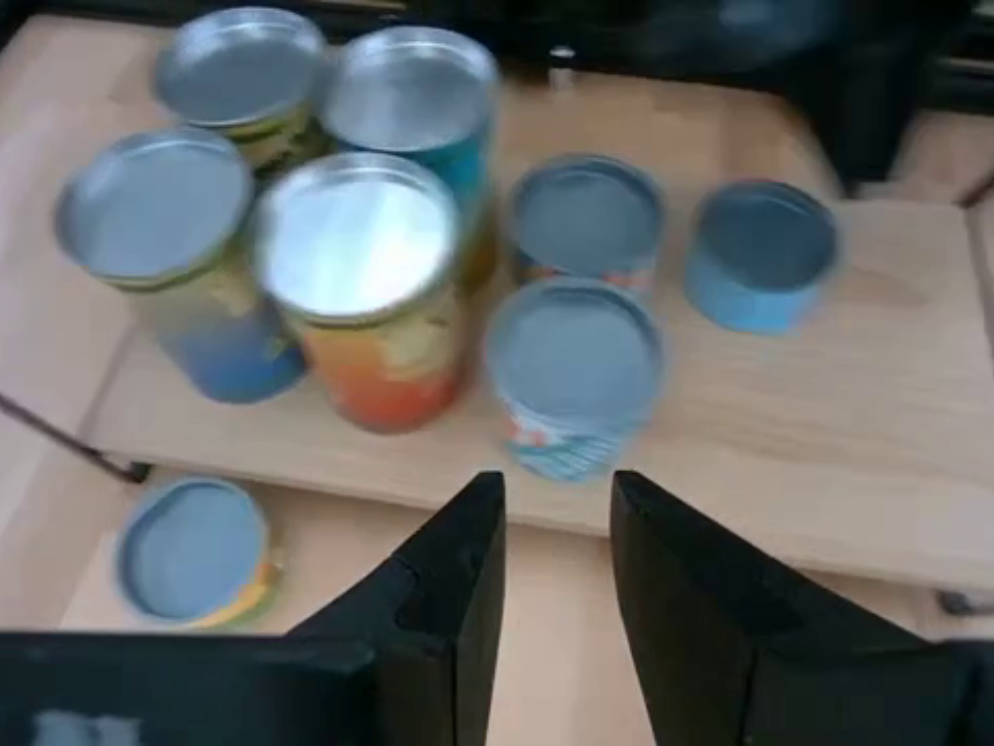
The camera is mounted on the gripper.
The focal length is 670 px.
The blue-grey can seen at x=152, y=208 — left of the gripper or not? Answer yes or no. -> yes
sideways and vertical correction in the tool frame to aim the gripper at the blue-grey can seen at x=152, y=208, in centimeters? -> Aligning the claw with the blue-grey can seen at x=152, y=208 in the tool frame takes 12.9 cm left and 3.3 cm up.
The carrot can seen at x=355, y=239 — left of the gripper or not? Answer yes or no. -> yes
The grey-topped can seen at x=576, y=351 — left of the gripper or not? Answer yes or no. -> no
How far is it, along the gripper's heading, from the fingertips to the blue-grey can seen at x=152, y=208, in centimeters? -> The approach-axis offset between the TCP and the blue-grey can seen at x=152, y=208 is 14.1 cm.
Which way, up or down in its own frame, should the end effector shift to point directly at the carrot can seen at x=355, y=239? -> To aim directly at the carrot can seen at x=355, y=239, the end effector must shift, in its own frame, up.
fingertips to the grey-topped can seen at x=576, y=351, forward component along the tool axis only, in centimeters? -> The remaining forward travel before the fingers are even with the grey-topped can seen at x=576, y=351 is 14.5 cm.
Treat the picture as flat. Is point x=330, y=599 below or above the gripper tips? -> In the picture, point x=330, y=599 is below the gripper tips.
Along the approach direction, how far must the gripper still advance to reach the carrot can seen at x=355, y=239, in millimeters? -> Only counting the approach direction, the carrot can seen at x=355, y=239 is forward of the fingertip plane by 129 mm.
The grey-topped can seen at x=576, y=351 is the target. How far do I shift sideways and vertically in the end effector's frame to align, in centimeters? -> The alignment correction needed for the grey-topped can seen at x=576, y=351 in the end effector's frame is 2.1 cm right and 2.1 cm down.
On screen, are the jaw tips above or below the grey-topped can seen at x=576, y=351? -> The jaw tips appear below the grey-topped can seen at x=576, y=351 in the image.
